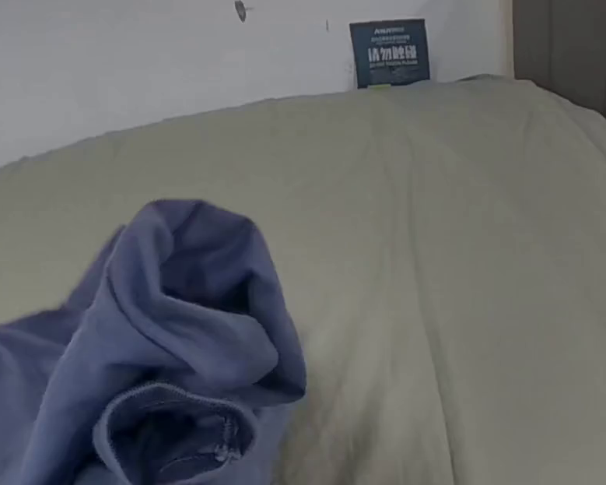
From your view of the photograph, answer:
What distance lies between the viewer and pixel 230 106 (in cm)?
95.2

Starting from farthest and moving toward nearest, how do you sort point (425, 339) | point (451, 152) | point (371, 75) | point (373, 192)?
point (371, 75) → point (451, 152) → point (373, 192) → point (425, 339)

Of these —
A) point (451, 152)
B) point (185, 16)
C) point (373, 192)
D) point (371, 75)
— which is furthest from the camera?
point (371, 75)

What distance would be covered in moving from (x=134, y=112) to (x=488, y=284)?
32.19 inches

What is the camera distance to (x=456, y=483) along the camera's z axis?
0.235 metres

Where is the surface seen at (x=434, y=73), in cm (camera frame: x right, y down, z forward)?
(32.5, -38.8, 99.3)

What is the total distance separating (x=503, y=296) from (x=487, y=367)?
7.8cm

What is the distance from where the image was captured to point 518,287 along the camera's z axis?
1.198 feet

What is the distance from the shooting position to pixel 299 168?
580 millimetres

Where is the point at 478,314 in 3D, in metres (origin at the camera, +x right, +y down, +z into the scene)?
(0.144, 0.051, 0.345)

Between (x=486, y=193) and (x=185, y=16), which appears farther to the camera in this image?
(x=185, y=16)

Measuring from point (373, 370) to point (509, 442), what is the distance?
4.23 inches

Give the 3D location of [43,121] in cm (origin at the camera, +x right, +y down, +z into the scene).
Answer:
(-56.5, -30.1, 87.1)

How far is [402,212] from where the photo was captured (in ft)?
1.538

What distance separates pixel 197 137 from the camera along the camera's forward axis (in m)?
0.745

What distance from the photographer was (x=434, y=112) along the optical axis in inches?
28.20

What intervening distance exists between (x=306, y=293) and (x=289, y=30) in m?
0.710

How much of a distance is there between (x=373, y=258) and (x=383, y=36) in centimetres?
70.8

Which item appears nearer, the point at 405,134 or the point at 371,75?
the point at 405,134

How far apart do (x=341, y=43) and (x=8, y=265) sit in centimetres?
79.4

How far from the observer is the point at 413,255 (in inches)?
16.11

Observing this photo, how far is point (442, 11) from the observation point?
91.8cm

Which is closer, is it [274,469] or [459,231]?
[274,469]
